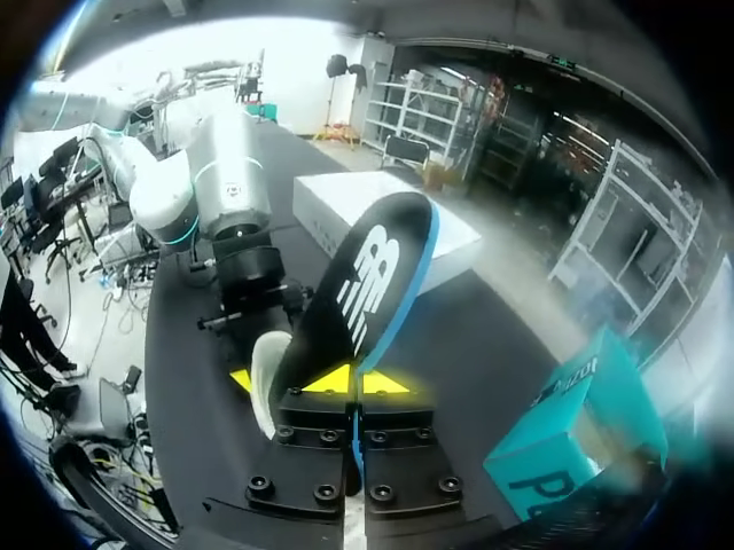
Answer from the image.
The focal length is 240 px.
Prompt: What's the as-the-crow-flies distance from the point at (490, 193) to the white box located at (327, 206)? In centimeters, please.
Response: The distance of the point at (490, 193) from the white box located at (327, 206) is about 430.3 centimeters.

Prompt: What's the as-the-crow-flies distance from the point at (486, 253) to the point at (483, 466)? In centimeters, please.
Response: The distance of the point at (486, 253) from the point at (483, 466) is about 233.8 centimeters.

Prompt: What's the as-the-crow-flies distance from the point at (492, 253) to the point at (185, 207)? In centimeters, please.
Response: The distance of the point at (492, 253) from the point at (185, 207) is about 256.2 centimeters.

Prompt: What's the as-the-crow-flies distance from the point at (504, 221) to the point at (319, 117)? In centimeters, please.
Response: The distance of the point at (504, 221) from the point at (319, 117) is about 372.5 centimeters.

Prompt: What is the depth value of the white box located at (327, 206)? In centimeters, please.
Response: In this image, the depth of the white box located at (327, 206) is roughly 45.7 centimeters.

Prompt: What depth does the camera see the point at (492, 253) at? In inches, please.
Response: Seen from the camera, the point at (492, 253) lies at a depth of 88.0 inches.

